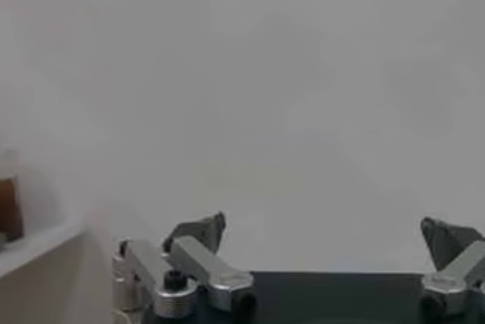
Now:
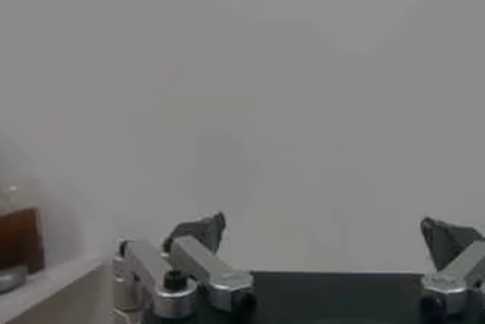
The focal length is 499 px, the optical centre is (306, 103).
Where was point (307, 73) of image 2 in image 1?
[280, 44]
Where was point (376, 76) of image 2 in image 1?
[347, 46]
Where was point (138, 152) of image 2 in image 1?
[114, 122]
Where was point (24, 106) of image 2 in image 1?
[0, 78]
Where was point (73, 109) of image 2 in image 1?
[49, 81]
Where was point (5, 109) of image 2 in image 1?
out of view
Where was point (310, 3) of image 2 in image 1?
out of view
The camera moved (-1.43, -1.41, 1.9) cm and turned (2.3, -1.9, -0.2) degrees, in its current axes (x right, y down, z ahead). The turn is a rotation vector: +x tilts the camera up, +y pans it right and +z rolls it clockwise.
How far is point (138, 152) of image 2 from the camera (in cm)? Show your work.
In image 1: (114, 122)
Lens distortion: small
With the camera's turn undone = (114, 122) rotated by (-2.3, 1.9, 0.2) degrees = (132, 141)
Disparity in y = 141 − 152 = -11 px
Pixels from centre = 141 − 103 = 38 px
Depth = (focal length × move down − pixels from centre × move ahead) / disparity = (499 × (-1.41) − 38 × 1.9) / (-11) = (-703.59 − 72.2) / (-11) = -775.79 / (-11) = 70.5 cm
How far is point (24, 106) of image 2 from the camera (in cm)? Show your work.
In image 1: (0, 78)
Lens distortion: small
With the camera's turn undone = (0, 78) rotated by (-2.3, 1.9, 0.2) degrees = (23, 97)
Disparity in y = 97 − 106 = -9 px, too small to triangulate
Depth ≈ 72.6 cm
